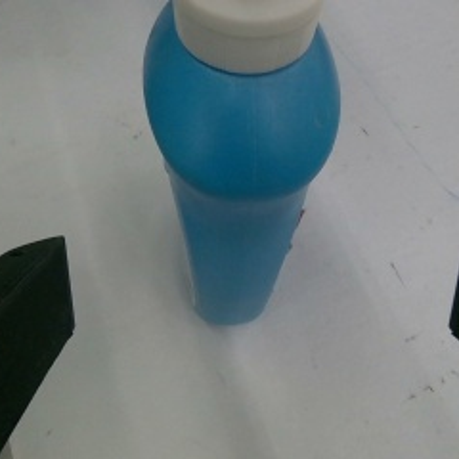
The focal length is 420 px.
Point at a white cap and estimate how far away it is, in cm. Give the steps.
Pixel: (247, 35)
Edge pixels: (180, 37), (312, 37)
Span in pixels = 312 - 180 = 132 px
Actual span ≈ 2.8 cm
Distance from the camera = focal length * actual span / span in pixels = 420 * 2.8 / 132 = 8.9 cm
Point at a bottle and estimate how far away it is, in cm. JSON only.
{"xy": [241, 83], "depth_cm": 9.2}
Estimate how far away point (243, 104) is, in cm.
9.4
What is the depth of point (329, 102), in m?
0.10
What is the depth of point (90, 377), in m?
0.23
